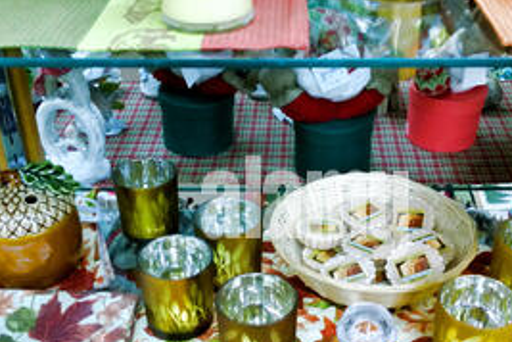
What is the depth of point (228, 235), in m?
0.86
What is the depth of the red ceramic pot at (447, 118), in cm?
114.1
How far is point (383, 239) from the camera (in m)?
0.91
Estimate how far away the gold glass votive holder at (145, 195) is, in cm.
94.2
